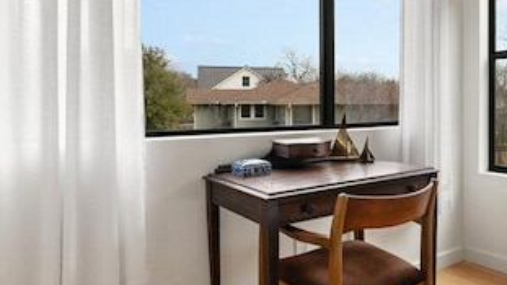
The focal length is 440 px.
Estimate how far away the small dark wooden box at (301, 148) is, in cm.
203.7
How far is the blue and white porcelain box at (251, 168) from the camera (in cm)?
185.0
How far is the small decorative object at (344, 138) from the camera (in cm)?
221.5
